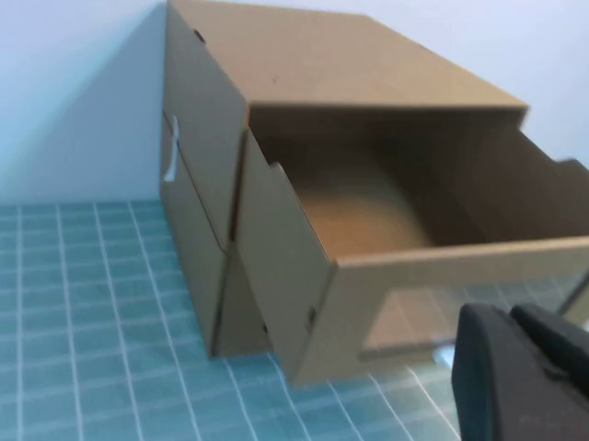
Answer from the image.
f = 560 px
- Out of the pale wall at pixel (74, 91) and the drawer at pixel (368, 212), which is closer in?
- Pretty sure it's the drawer.
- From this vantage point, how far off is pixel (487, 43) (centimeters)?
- Roughly 80 cm.
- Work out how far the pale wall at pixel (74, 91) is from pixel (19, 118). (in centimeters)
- About 7 cm, straight-line.
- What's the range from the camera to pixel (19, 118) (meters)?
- Somewhere near 0.66 m.
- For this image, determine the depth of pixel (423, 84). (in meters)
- Depth: 0.51 m.
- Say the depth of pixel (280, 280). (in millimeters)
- Approximately 391 mm.
